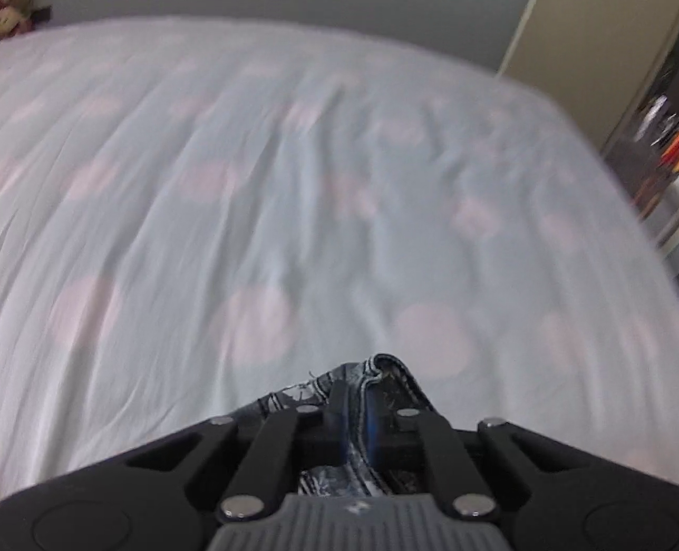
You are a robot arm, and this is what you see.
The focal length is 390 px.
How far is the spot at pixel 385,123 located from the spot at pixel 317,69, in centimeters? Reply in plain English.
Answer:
20.5 cm
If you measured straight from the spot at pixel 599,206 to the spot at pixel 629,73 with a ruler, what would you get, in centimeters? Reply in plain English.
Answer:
The distance is about 141.4 cm.
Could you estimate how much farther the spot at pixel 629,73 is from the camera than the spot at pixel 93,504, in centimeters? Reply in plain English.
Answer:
By about 123.2 cm.
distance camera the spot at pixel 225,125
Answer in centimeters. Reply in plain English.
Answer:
47.8 cm.
